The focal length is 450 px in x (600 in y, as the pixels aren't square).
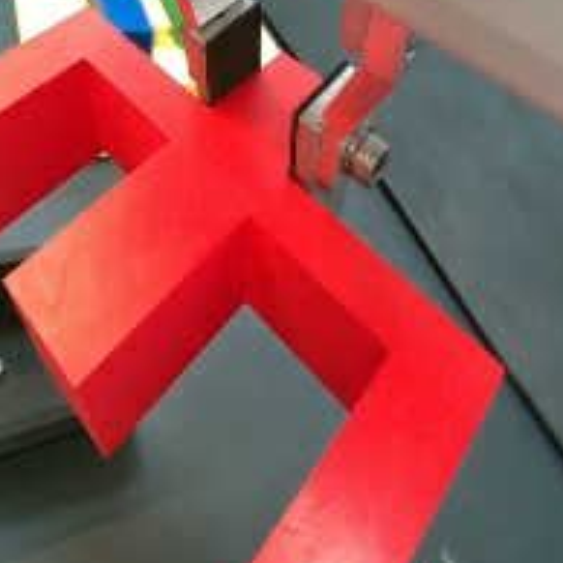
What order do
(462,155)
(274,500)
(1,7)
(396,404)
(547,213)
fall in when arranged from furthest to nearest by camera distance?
(1,7) > (462,155) > (547,213) > (274,500) > (396,404)

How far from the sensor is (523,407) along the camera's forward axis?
35.0cm

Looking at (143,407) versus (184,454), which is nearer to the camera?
(143,407)

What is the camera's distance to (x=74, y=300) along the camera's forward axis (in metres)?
0.103

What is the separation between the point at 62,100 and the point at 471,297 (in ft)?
1.095

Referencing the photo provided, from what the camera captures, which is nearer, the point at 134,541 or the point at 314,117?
the point at 314,117

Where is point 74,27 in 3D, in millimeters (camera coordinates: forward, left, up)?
(154, 74, 68)

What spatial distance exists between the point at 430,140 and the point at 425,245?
0.075m

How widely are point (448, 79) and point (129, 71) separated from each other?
1.229ft

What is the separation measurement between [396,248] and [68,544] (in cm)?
31.2

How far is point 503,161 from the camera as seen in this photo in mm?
396

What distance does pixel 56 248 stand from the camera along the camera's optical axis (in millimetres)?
109

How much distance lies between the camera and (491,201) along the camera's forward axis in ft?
1.290

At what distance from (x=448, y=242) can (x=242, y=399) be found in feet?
0.719

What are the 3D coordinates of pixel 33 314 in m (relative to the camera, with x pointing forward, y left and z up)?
(0.101, 0.058, -0.006)

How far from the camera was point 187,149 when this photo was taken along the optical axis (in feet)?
0.428

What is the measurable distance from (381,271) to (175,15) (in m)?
0.370

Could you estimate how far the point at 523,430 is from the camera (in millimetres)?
338

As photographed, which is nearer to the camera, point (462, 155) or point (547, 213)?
point (547, 213)

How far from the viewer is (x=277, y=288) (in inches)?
5.02

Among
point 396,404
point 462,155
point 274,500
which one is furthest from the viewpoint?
point 462,155

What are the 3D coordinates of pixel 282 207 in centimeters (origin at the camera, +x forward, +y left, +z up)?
(12.4, 0.0, 1.5)

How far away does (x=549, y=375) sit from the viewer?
1.123 ft
